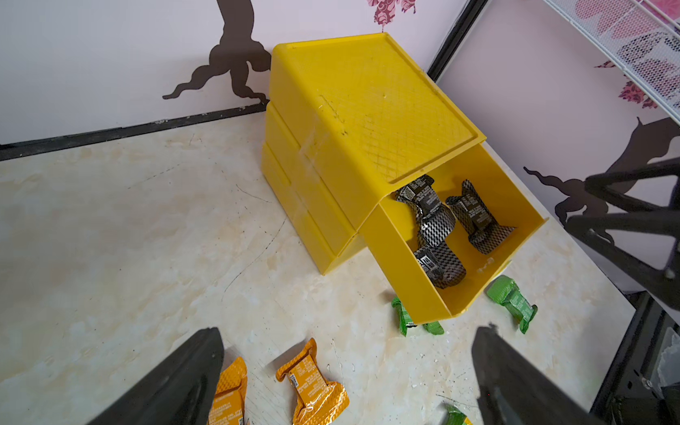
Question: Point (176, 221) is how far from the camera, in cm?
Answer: 39.3 centimetres

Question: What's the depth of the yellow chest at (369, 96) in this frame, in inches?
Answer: 11.7 inches

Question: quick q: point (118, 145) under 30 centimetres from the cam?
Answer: Nope

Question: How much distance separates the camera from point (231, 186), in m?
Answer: 0.440 metres

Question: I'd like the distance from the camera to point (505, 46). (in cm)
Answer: 68.9 centimetres

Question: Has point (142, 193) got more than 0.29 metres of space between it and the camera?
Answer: Yep

